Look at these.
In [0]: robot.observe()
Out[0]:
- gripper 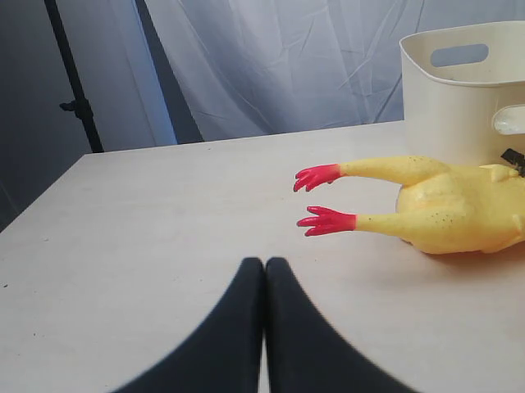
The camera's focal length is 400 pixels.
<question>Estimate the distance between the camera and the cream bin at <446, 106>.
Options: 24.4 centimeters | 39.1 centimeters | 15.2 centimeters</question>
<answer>39.1 centimeters</answer>
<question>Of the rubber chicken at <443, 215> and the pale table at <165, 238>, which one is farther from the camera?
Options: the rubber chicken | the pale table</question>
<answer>the pale table</answer>
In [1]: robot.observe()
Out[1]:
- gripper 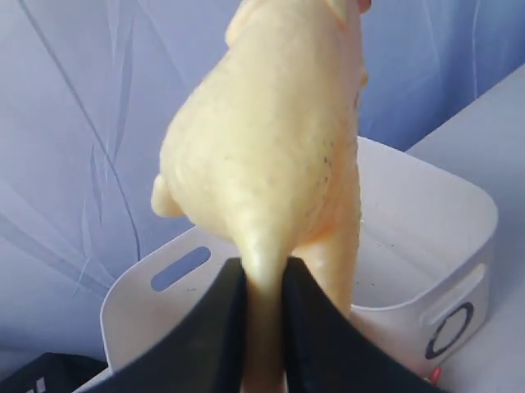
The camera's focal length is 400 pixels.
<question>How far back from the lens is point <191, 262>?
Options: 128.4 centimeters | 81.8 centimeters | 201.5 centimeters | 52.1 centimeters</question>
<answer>52.1 centimeters</answer>
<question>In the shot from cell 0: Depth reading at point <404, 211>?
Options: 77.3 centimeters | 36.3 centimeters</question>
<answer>36.3 centimeters</answer>
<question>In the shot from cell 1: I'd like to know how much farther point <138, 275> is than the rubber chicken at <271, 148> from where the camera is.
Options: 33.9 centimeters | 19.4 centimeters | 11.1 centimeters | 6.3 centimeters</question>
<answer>33.9 centimeters</answer>
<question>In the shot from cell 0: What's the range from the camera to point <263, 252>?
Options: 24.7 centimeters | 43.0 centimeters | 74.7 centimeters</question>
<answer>43.0 centimeters</answer>
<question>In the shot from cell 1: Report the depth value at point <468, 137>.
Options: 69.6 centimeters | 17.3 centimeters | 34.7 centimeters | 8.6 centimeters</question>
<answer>69.6 centimeters</answer>
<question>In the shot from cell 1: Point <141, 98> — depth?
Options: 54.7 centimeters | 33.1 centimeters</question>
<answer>54.7 centimeters</answer>
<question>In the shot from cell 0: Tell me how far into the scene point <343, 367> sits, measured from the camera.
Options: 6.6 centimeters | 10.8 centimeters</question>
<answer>6.6 centimeters</answer>
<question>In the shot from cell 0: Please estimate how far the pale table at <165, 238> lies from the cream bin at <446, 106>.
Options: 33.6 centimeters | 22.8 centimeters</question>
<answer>33.6 centimeters</answer>
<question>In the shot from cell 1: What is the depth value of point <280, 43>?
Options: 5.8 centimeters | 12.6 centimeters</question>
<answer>12.6 centimeters</answer>
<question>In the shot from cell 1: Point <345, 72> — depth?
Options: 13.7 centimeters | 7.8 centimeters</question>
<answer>13.7 centimeters</answer>
